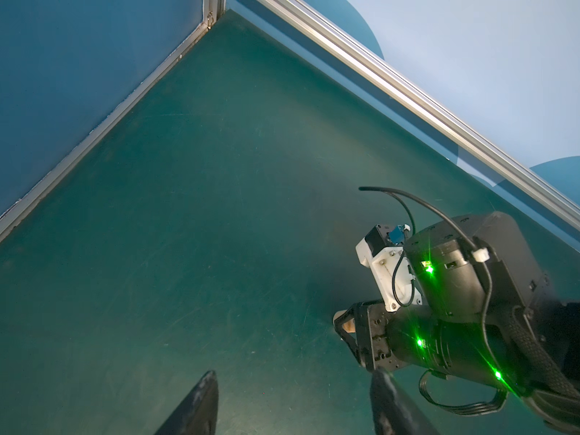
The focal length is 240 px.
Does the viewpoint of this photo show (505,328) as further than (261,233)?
No

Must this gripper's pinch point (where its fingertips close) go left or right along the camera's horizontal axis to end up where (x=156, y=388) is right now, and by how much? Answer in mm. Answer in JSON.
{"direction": "left", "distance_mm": 144}

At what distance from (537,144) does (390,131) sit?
307 mm

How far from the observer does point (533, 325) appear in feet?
0.427

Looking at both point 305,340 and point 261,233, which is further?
point 261,233

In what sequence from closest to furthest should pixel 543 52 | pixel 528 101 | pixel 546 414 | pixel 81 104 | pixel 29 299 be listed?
pixel 546 414, pixel 29 299, pixel 81 104, pixel 543 52, pixel 528 101

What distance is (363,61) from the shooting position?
47.7 cm

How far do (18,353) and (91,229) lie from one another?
0.128 meters

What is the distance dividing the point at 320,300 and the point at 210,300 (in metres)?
0.154

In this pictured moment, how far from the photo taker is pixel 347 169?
18.43 inches

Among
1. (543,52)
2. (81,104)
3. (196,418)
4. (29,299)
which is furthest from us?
(543,52)

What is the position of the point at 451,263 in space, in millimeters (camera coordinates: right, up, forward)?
(104, -28, 153)

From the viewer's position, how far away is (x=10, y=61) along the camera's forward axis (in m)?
0.257

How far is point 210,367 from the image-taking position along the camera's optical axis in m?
0.273

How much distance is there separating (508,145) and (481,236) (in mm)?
569

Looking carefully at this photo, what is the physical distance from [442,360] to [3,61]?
463 millimetres

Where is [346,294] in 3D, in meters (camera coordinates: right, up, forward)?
(0.088, -0.113, 0.367)

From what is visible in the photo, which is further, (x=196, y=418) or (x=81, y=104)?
(x=81, y=104)

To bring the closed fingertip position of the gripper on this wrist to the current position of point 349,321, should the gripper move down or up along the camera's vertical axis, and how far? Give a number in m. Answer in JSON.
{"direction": "down", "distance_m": 0.055}

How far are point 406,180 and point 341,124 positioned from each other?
6.89 inches

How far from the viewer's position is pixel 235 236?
0.345m

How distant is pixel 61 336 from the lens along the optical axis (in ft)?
0.800

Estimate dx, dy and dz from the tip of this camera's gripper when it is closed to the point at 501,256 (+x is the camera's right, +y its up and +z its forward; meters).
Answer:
(0.120, 0.038, 0.047)

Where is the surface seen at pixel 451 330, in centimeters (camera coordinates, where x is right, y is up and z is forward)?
(11.7, -7.7, 16.8)

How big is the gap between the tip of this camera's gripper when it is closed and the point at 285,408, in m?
0.249

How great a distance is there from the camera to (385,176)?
499mm

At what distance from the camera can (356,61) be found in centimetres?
48.1
